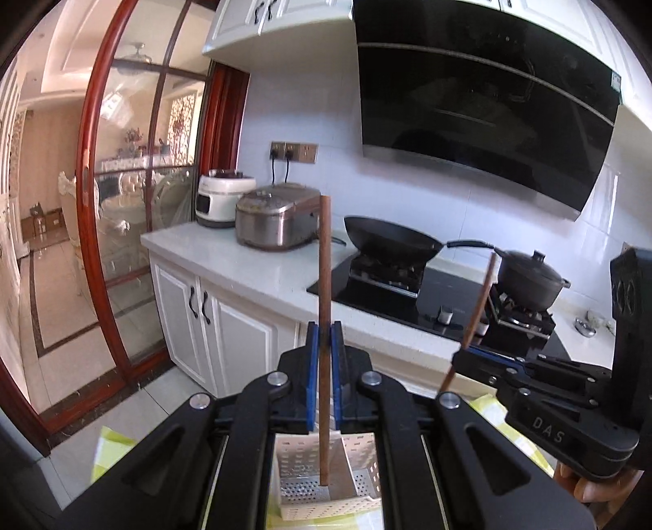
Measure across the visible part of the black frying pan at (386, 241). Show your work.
Actual size: about 25.3 cm
Edges: (346, 231), (434, 256)
Size in the image = sqrt((434 - 346)^2 + (256 - 231)^2) = 91 px
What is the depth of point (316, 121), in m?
1.005
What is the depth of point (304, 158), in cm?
107.7
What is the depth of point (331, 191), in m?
1.078
